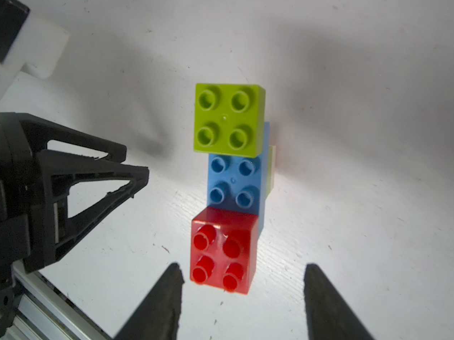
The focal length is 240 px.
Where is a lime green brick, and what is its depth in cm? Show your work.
Position in the image: (230, 118)
Endpoints: (194, 119), (264, 121)
Size in the image = sqrt((264 - 194)^2 + (121 - 119)^2) = 70 px
True size: about 3.2 cm
Depth = focal length * true size / size in the image = 240 * 3.2 / 70 = 11.0 cm
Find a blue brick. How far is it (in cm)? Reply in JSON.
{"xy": [236, 184], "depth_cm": 12.4}
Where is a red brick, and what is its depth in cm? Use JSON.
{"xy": [222, 249], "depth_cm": 11.0}
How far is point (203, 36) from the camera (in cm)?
21.4
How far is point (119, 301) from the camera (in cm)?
24.9
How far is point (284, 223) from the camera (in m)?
0.20
